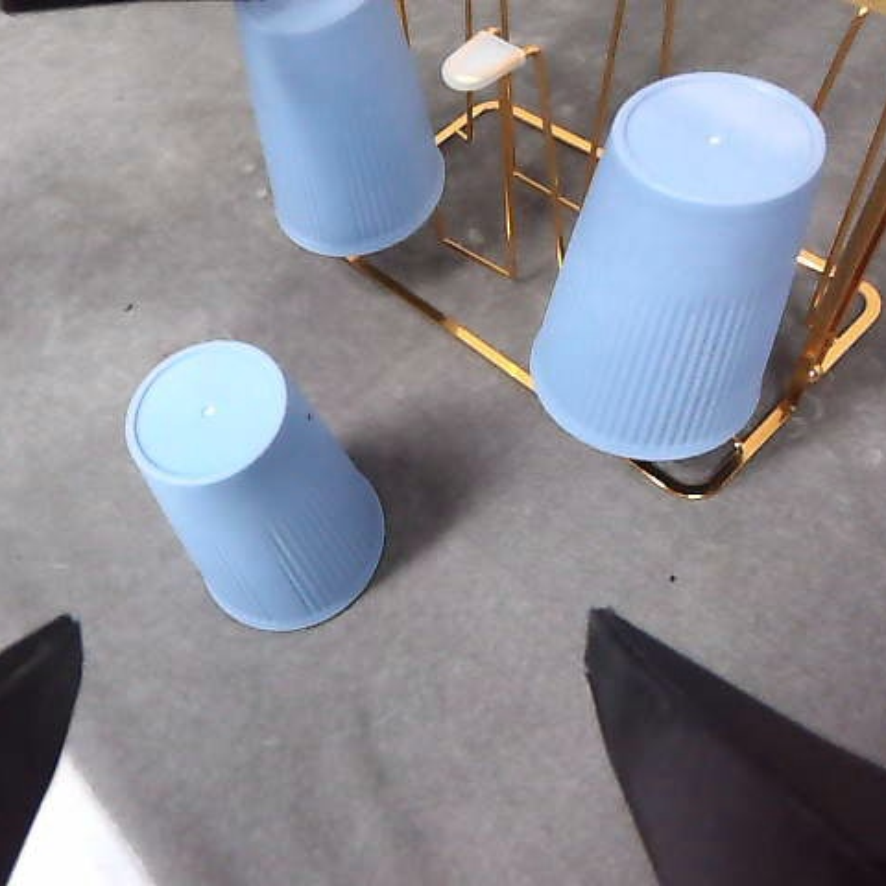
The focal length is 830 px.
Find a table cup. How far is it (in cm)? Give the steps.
Location: (255, 488)
Edge pixels: (173, 531), (335, 438)
Span in pixels = √((335 − 173)² + (531 − 438)²) = 187 px
Real span ≈ 6.5 cm
Distance = focal length × real span ÷ span in pixels = 830 × 6.5 ÷ 187 = 28.9 cm
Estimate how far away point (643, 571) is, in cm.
32.0
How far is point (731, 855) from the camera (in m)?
0.086
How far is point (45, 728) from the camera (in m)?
0.109
